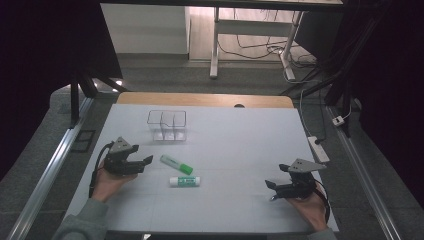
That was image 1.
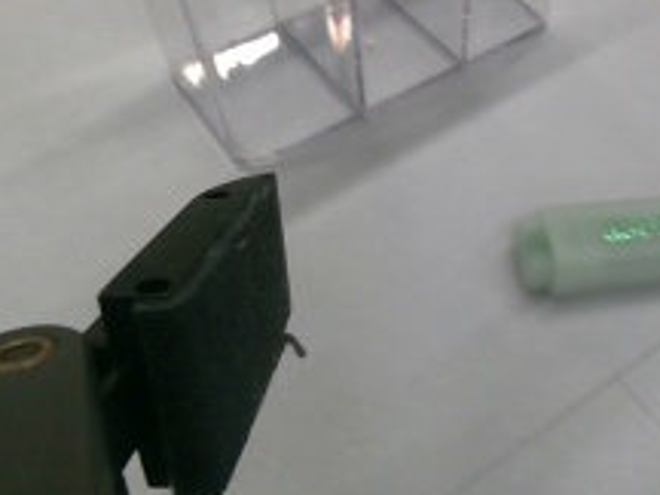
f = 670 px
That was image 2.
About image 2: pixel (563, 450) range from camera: 150 mm
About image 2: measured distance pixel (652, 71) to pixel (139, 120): 175 mm
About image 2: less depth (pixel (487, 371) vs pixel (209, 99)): pixel (487, 371)
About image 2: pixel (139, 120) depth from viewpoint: 231 mm
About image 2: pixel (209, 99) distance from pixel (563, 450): 144 mm
